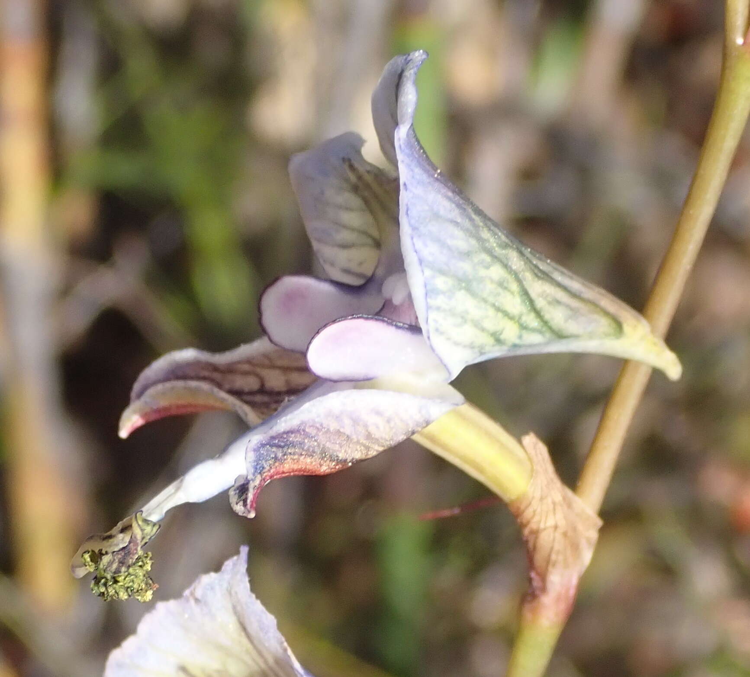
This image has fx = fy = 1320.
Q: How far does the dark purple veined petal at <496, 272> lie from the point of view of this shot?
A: 3 in
